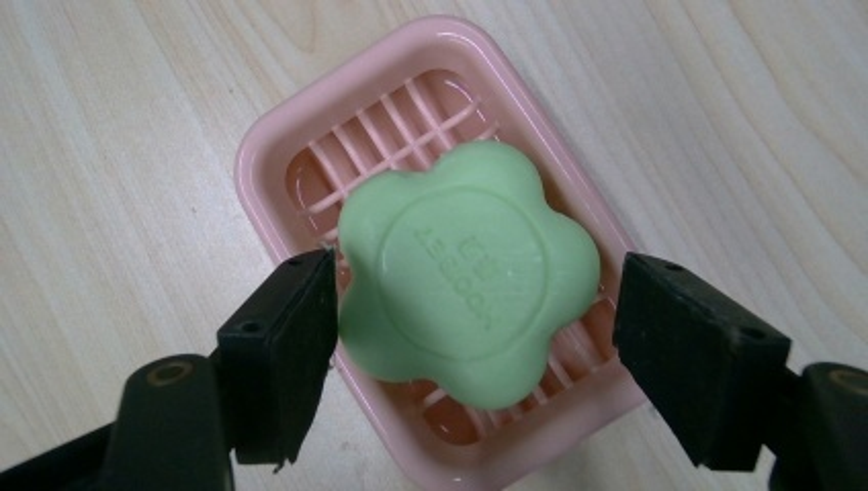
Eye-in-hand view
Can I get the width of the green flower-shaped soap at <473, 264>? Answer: roughly 2.3 in
